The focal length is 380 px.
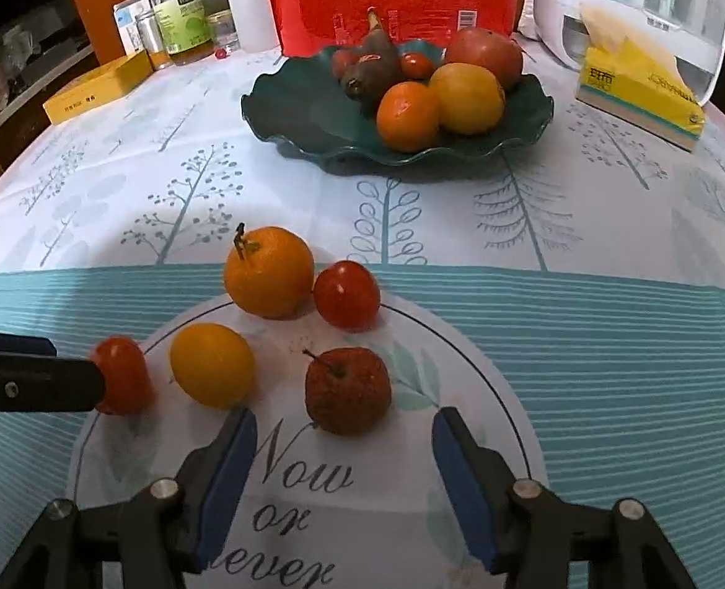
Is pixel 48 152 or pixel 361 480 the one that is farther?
pixel 48 152

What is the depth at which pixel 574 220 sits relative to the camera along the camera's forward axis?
194mm

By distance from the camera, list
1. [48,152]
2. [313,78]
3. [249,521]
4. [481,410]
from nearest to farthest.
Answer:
[249,521] < [481,410] < [313,78] < [48,152]

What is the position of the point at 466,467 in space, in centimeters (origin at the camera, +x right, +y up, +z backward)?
(2.6, -4.3, -8.5)

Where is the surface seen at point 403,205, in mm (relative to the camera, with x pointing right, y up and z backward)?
(23, 50, -207)

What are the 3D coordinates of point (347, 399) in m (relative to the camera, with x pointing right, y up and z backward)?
(-0.005, -0.034, -0.119)

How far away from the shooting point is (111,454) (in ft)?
0.426

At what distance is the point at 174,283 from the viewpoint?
186mm

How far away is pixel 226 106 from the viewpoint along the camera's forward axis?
31.9cm

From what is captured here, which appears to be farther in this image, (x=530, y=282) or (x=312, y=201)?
(x=312, y=201)

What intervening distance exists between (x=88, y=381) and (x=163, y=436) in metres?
0.046

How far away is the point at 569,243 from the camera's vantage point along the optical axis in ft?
0.605

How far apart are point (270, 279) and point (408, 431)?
0.260 ft

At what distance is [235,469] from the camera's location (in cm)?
9.0

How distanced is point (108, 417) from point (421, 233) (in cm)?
18.0

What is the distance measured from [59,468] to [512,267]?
9.64 inches

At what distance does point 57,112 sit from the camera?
417 mm

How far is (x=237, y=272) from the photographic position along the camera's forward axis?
0.146 metres

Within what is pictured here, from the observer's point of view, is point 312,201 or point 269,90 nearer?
point 312,201

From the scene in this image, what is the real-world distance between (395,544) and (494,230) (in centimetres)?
15.7

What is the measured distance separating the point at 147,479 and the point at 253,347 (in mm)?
75

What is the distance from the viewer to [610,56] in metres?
0.254

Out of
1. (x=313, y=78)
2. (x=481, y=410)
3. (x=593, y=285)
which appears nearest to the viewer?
(x=481, y=410)
